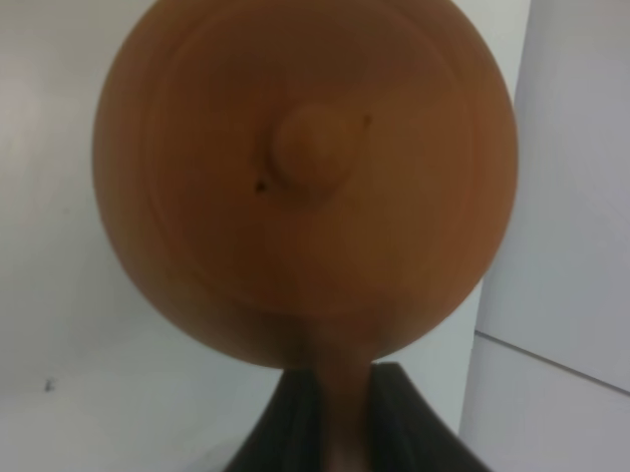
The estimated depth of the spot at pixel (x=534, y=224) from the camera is 446 millimeters.
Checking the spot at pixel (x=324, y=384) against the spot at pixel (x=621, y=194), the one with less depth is the spot at pixel (x=324, y=384).
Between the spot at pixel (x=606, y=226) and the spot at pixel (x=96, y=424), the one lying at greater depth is the spot at pixel (x=606, y=226).
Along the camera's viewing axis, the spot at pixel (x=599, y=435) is 444 millimeters out.
